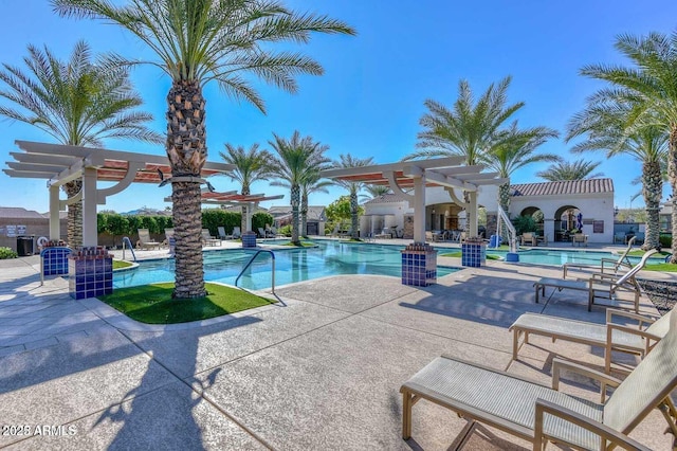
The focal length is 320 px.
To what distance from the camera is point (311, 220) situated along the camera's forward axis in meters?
44.5

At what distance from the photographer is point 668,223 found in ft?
114

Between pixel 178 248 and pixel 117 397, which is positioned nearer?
pixel 117 397

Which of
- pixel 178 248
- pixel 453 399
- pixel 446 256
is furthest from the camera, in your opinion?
pixel 446 256

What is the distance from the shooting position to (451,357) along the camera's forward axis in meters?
3.29

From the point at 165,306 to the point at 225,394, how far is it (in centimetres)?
392

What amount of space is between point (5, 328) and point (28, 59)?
1196cm

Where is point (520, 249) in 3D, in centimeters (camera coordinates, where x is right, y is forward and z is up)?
(1304, 2292, -170)

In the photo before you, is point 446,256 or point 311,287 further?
point 446,256

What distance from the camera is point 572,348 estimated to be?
4.75 metres

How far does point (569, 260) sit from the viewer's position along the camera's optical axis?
17734mm

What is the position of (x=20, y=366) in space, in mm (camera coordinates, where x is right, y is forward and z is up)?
(-3878, 3914, -1723)

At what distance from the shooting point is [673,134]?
42.3 ft

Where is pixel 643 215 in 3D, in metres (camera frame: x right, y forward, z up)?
(35.04, 36.84, 1.15)

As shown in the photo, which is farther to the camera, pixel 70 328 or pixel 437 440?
pixel 70 328

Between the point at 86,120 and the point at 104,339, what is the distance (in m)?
11.8

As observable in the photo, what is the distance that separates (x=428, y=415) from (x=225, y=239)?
31.6 m

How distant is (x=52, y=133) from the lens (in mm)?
12922

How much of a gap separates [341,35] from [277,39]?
5.45 ft

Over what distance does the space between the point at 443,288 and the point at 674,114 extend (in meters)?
11.9

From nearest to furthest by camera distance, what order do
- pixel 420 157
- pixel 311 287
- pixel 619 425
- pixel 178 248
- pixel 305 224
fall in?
pixel 619 425, pixel 178 248, pixel 311 287, pixel 420 157, pixel 305 224

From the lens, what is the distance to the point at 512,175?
23844 mm

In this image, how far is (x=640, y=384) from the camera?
2211mm
